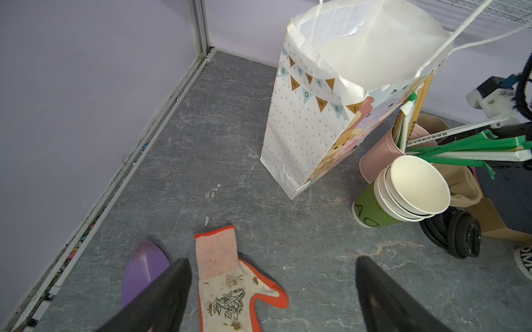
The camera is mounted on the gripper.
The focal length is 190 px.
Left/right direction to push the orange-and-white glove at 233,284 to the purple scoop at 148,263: left.
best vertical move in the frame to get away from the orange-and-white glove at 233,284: up
